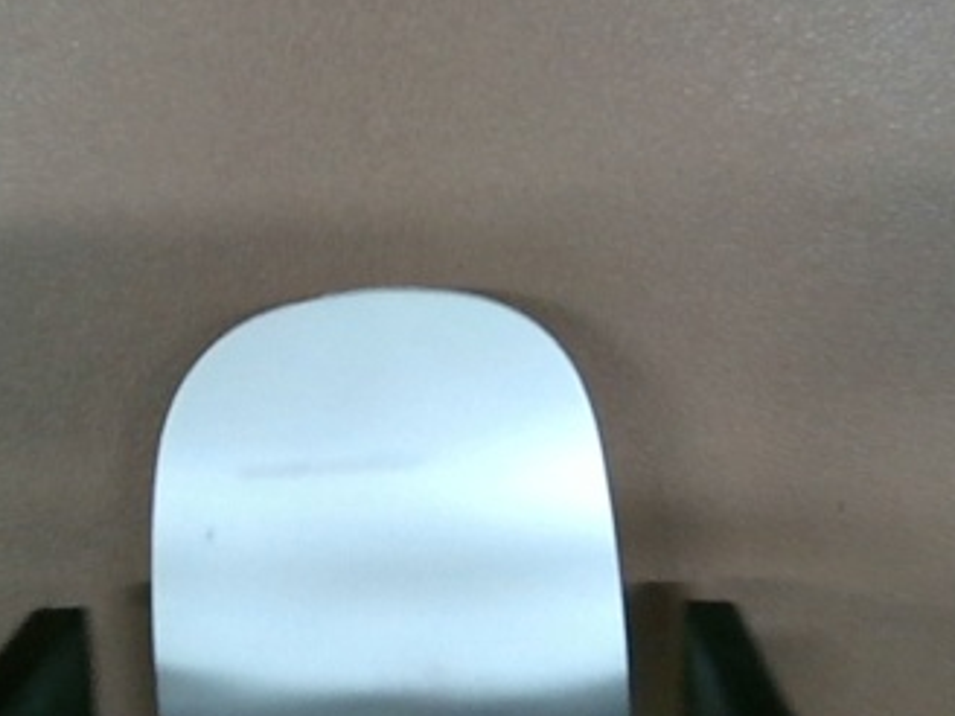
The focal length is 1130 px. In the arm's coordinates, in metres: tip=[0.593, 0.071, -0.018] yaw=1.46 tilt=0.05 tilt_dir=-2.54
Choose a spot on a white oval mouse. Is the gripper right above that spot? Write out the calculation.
White oval mouse: pixel (388, 519)
Where the gripper would land: (389, 636)
Error right in the image ≈ 0.002 m
Error up in the image ≈ 0.024 m
Image right, in the arm's axes = (cos(yaw), sin(yaw)) = (cos(1.46), sin(1.46)) = (0.111, 0.994)
Image up, in the arm's axes = (-sin(yaw), cos(yaw)) = (-0.994, 0.111)
Move = error right · image right + error up · image up = 0.002 · (0.111, 0.994) + 0.024 · (-0.994, 0.111) = (-0.024, 0.005) m
Goal = tip + move = (0.593, 0.071) + (-0.024, 0.005) = (0.569, 0.076) m
Length of the move = √((-0.024)² + 0.005²) = 0.025 m
Lined up (within 0.02 m)? 0.025 ≥ 0.02, so no
